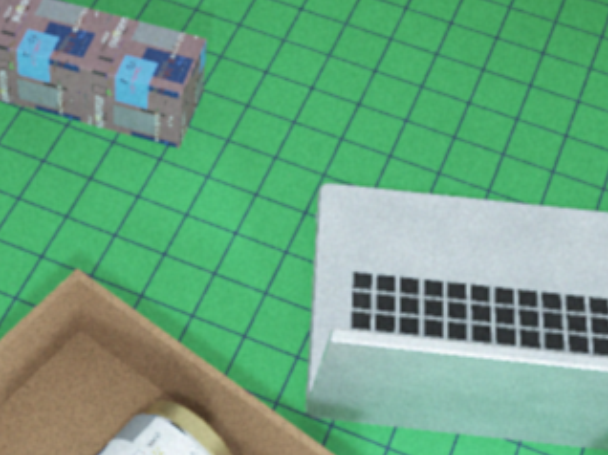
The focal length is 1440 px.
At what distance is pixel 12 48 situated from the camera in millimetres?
1207

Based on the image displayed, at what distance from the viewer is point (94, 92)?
122.3 cm

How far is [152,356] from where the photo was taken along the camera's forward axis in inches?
42.44

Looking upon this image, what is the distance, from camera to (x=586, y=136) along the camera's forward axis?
1307 millimetres

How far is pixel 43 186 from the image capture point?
121.4 centimetres

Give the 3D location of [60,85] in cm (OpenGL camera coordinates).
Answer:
(-20.9, 12.2, -122.7)

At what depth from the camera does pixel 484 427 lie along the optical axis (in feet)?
3.58

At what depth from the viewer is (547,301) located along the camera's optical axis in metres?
1.18

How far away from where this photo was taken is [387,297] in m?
1.17

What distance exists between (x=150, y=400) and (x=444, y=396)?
0.753ft

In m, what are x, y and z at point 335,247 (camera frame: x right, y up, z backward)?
(0.026, -0.016, -1.192)

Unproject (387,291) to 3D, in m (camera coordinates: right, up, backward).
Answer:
(0.066, -0.051, -1.170)

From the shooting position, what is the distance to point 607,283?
1.20m
